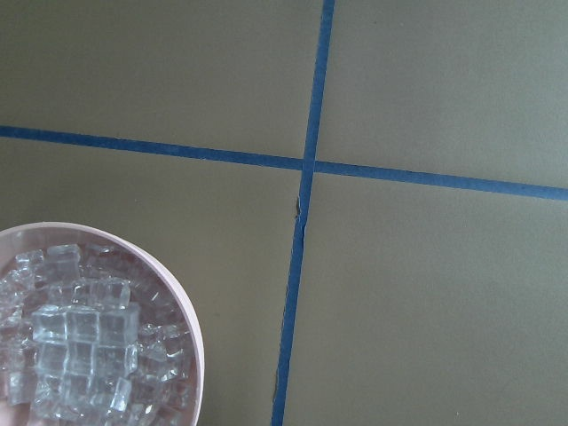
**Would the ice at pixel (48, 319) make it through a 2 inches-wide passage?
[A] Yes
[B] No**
[A]

